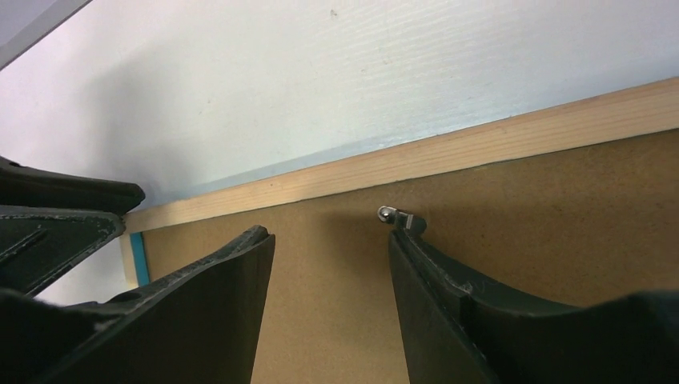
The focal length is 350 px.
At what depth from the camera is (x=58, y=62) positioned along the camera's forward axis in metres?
0.321

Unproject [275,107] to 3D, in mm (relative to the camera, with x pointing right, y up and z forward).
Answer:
(-34, 47, 193)

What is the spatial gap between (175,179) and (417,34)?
185 mm

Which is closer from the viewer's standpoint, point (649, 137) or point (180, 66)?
point (649, 137)

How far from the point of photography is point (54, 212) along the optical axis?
182mm

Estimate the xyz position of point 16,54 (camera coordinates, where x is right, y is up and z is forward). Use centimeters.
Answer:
(-34.4, 14.8, 36.9)

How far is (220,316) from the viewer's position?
0.285 feet

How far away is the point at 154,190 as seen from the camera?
257 mm

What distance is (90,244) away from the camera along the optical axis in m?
0.192

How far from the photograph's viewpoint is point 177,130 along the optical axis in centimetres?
23.8

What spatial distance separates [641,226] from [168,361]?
0.138 metres

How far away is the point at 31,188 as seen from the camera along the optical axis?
21.5 centimetres

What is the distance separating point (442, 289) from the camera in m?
0.083

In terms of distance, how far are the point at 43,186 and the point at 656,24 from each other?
1.022 ft

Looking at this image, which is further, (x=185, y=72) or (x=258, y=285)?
(x=185, y=72)

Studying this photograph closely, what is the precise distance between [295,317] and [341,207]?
67mm

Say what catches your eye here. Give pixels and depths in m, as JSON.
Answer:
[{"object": "clip", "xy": [398, 215], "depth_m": 0.149}]
